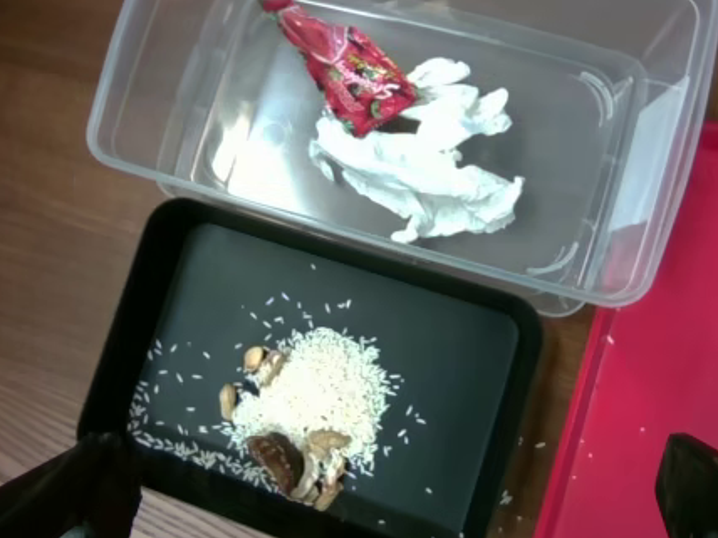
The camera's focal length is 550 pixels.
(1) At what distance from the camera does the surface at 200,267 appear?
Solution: Around 0.404 m.
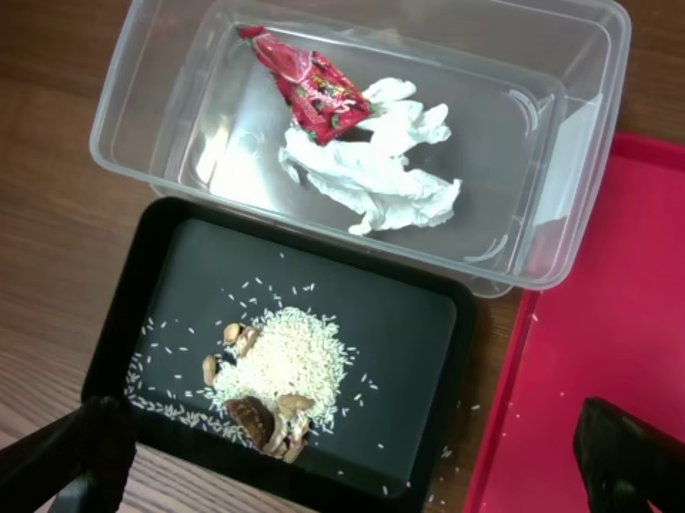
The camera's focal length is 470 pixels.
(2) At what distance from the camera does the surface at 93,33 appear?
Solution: Around 0.438 m.
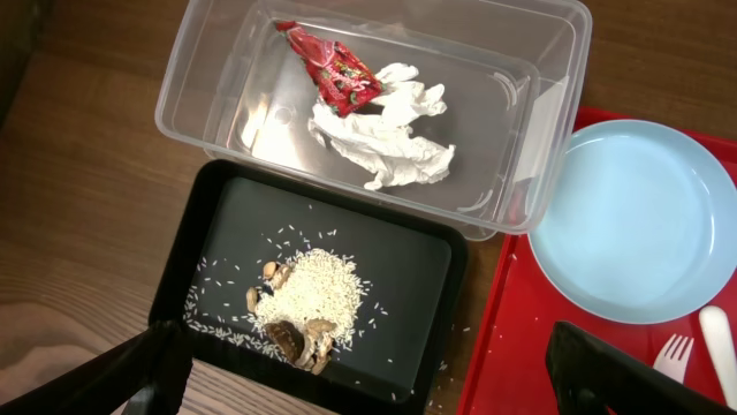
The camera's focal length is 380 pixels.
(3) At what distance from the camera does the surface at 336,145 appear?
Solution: Around 0.374 m.
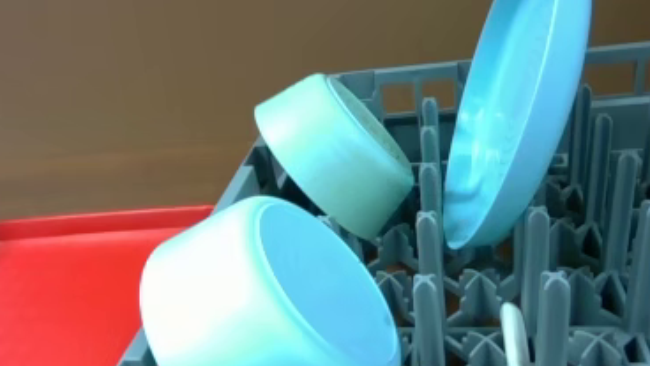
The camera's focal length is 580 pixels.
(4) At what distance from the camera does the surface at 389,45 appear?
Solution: Around 0.584 m.
